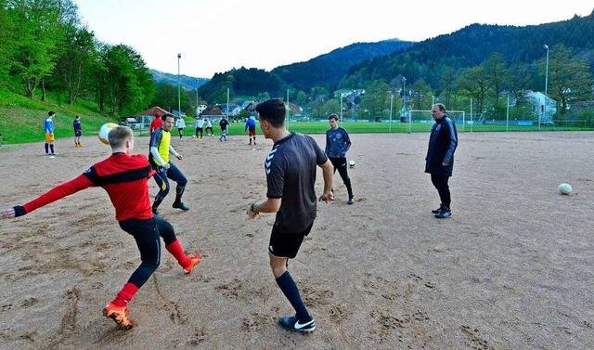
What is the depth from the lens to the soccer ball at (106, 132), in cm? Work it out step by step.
Edge pixels: (112, 122), (102, 142)
True size across the line of sight ≈ 24.4 cm
Size in pixels = √((112 - 102)² + (142 - 122)²) = 22 px
Focal length ≈ 400 px
Distance = focal length · true size / size in pixels = 400 · 24.4 / 22 = 443.6 cm
